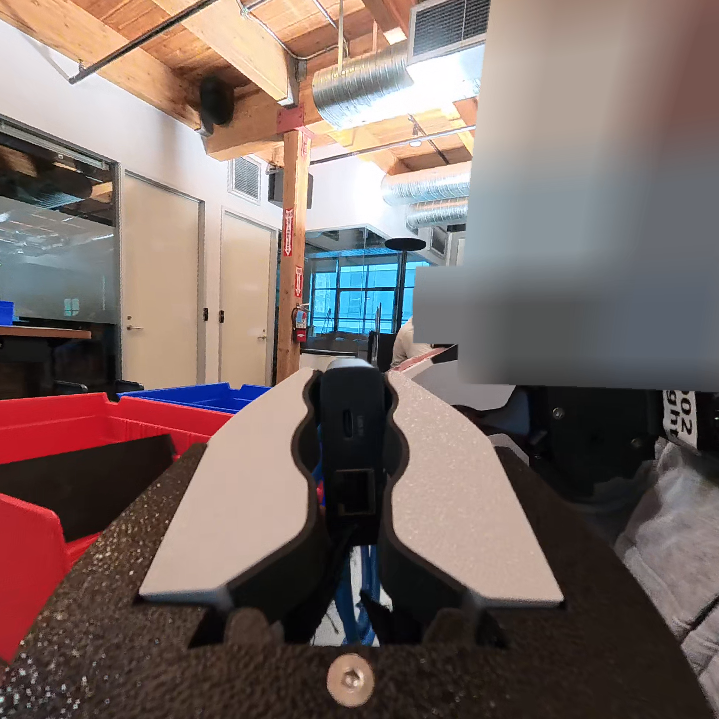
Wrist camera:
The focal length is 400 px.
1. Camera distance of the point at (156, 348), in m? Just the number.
4.34
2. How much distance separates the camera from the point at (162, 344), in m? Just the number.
4.41
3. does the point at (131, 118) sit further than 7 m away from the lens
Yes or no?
no
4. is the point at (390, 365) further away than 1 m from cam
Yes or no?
yes
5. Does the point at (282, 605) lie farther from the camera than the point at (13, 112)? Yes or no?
no
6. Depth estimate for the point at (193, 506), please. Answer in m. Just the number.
0.07
